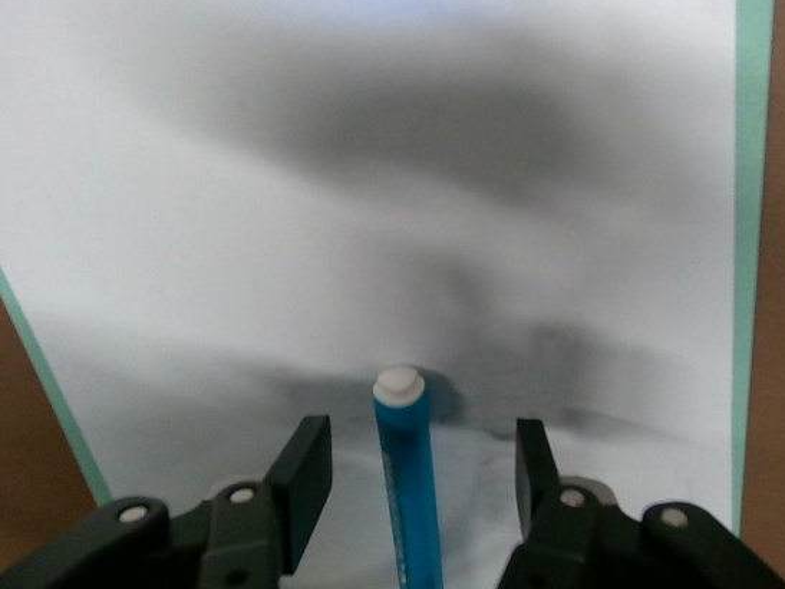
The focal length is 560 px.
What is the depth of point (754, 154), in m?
0.143
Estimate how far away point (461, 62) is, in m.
0.138
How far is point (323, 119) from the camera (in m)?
0.144
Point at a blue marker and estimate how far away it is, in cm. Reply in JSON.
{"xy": [399, 395], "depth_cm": 15.9}
